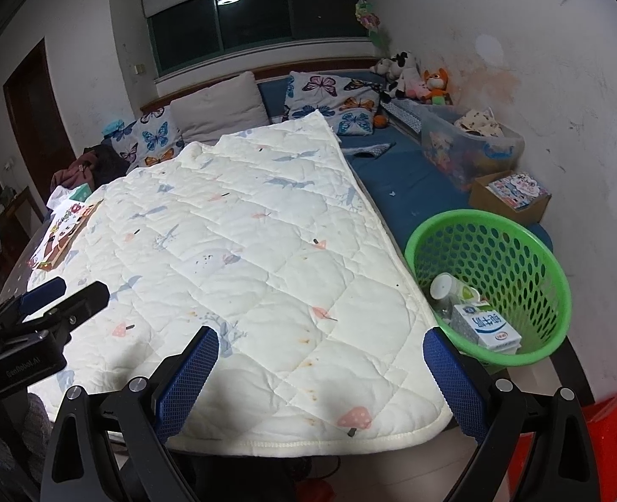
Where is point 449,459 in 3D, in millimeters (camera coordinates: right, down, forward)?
(420, 635, 514)

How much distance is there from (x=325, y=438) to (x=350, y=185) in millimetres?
343

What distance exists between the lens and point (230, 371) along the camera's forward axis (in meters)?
0.209

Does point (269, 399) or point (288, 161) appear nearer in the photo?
point (269, 399)

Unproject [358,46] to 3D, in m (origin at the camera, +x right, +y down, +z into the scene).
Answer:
(0.425, -1.867, 1.806)

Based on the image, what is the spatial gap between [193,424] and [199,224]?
286 millimetres

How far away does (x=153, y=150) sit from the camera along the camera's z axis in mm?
1458

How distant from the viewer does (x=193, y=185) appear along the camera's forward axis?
488 mm

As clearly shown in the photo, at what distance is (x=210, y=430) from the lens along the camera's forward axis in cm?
16.9

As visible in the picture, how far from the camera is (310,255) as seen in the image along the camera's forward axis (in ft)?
0.986

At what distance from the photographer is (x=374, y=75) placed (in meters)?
1.447

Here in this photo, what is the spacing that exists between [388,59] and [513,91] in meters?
1.004

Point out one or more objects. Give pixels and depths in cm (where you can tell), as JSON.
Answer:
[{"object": "clear storage box", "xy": [471, 144]}, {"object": "cardboard box", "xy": [513, 195], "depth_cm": 69.3}, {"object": "green perforated basket", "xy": [526, 254], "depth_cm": 32.7}, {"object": "cream quilt", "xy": [242, 254], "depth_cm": 31.7}, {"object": "white cup-like container", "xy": [446, 288], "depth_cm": 40.6}]

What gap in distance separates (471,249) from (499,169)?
648 millimetres

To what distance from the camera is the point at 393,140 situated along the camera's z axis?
129.3cm

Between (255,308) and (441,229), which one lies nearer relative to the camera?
(255,308)

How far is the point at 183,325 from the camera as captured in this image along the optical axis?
0.250 metres

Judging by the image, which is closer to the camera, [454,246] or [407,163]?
[454,246]
